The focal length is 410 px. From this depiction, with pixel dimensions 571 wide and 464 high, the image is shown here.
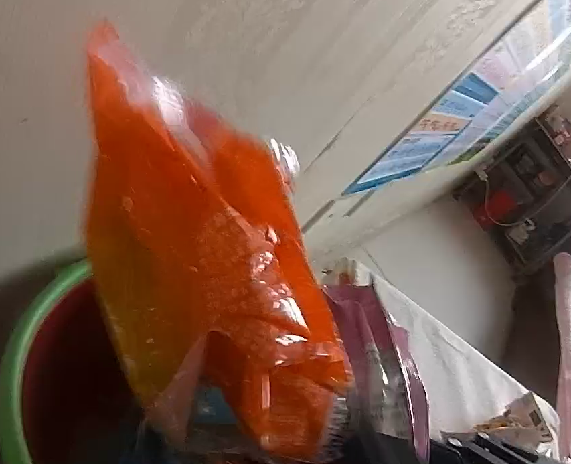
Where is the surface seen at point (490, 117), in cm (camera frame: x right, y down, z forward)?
(53.9, -31.9, 96.8)

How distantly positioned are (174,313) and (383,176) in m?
0.693

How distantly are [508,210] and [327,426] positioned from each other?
2.540 metres

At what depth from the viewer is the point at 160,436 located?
90 millimetres

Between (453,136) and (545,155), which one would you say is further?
(545,155)

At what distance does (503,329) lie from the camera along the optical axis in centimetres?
171.6

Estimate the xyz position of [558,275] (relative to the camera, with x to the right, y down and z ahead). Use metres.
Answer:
(1.332, 0.149, 1.677)

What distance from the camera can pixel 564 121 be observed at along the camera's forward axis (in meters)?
2.107

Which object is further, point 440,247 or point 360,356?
point 440,247

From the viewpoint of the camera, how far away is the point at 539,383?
1.069 metres

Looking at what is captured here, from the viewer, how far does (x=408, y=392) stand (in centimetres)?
17.5

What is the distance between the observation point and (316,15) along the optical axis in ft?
0.714

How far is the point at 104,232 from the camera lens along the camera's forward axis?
0.311 ft

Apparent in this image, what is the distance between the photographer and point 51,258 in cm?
23.7

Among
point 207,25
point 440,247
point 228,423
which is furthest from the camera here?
point 440,247

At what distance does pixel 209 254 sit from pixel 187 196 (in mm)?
15

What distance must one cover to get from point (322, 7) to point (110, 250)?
193 millimetres

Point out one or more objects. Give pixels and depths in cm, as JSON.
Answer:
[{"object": "pink wrapper", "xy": [382, 359], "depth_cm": 18.2}, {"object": "dark shelf", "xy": [528, 197], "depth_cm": 222.5}, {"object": "orange snack wrapper", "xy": [201, 278], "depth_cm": 9.1}]
